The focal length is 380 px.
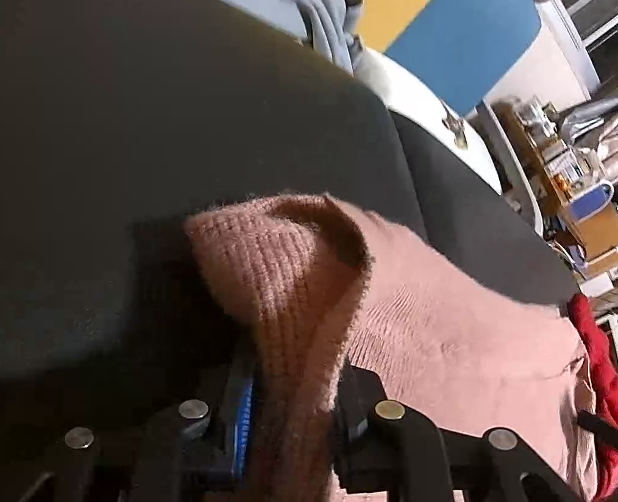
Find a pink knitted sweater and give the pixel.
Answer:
(451, 325)

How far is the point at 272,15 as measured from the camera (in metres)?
0.480

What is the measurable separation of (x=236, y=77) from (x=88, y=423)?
0.733 ft

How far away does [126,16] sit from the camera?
7.55 inches

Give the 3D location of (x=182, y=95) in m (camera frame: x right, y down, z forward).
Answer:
(-0.072, -0.089, 0.194)

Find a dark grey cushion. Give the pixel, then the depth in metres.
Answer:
[55, 130], 0.133 metres

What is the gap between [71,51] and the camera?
15.3cm

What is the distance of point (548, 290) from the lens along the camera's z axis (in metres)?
0.513

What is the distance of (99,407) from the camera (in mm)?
104

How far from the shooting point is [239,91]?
0.748 feet

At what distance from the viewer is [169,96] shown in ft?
0.612

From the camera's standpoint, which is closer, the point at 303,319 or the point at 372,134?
the point at 303,319

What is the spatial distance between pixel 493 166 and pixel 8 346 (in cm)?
102.4

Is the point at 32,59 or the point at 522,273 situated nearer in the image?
the point at 32,59

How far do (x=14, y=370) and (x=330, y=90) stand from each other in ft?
1.014

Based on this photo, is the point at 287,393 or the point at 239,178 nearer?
the point at 287,393

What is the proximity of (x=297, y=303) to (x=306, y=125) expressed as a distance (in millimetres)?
182

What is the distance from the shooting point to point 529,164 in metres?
1.226

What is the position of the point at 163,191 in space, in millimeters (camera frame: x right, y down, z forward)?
(-66, -27, 160)
